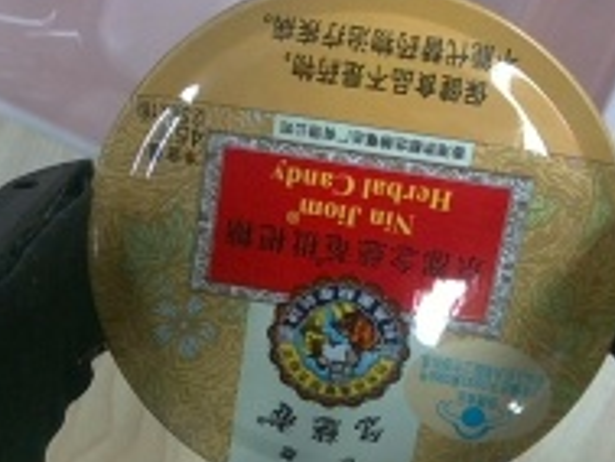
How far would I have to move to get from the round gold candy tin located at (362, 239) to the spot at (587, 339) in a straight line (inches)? Roughly 1.2 in.
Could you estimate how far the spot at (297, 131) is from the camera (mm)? Close to 84 mm.
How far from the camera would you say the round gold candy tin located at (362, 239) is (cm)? Depth: 8.7 cm.
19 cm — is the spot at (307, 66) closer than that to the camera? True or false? true
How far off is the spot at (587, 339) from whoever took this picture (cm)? Maybe 9.1 cm.
